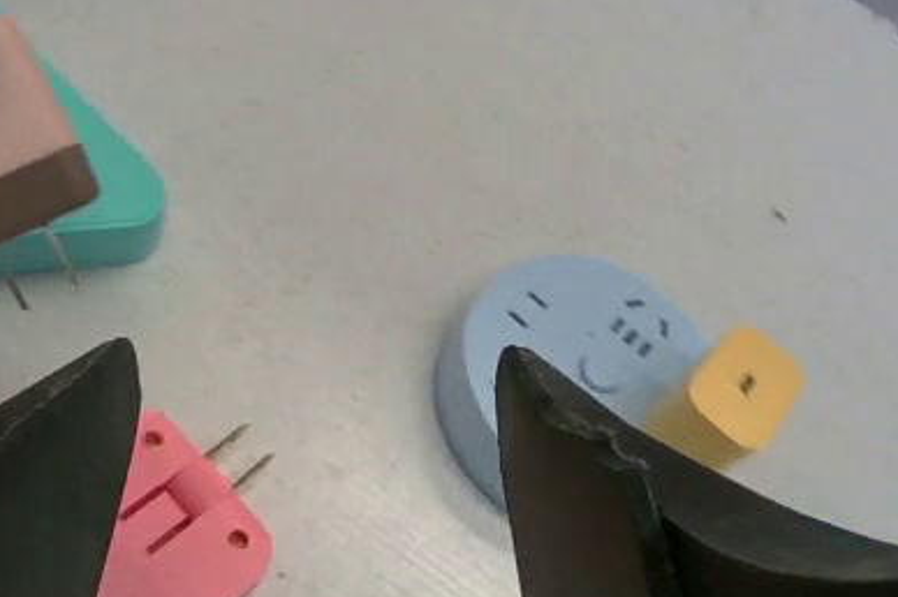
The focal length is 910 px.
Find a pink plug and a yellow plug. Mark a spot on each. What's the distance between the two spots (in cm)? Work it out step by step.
Pink plug: at (188, 554), depth ≈ 25.5 cm
Yellow plug: at (723, 415), depth ≈ 26.3 cm
Difference across the image ≈ 15.9 cm
Depth difference = 26.3 − 25.5 = 0.8 cm
Straight-line distance = √(difference across the image² + depth difference²) = √(15.9² + 0.8²) = 15.9 cm
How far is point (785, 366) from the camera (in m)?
0.279
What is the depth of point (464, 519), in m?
0.300
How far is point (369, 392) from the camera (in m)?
0.319
